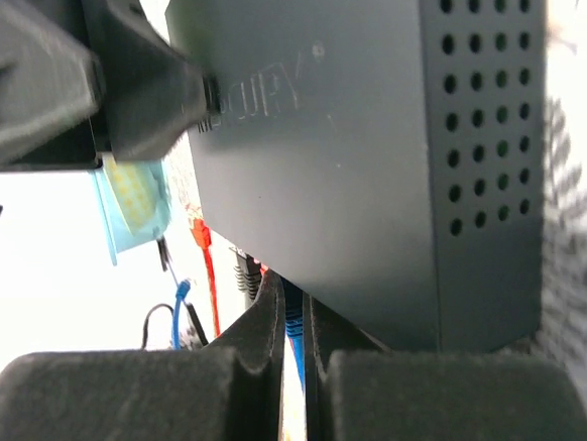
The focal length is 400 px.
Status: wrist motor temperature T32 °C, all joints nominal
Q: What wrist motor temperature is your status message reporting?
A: The wrist motor temperature is reported as T32 °C.
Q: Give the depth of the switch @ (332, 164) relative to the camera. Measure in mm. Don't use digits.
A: Seventy-six millimetres
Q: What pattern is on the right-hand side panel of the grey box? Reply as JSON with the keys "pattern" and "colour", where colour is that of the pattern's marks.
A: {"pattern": "rows of round holes", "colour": "black"}
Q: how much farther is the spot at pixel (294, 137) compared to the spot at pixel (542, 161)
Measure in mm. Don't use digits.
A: Twenty-five millimetres
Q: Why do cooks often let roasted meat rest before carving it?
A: Resting lets the juices settle back through the meat, so less runs out when it is cut.
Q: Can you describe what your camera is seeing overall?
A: A large grey box fills much of the view at a tilt, with dark gripper parts at the upper left and bottom edges. Behind and below it are red, blue and black cables on a bright, pale surface. A blurry teal and yellow item lies off to the left.
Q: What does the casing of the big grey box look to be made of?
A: Painted metal
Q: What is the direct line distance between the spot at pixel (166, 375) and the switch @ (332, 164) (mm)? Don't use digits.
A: Fifty-two millimetres
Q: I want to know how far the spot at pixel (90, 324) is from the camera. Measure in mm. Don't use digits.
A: Seven hundred forty-seven millimetres
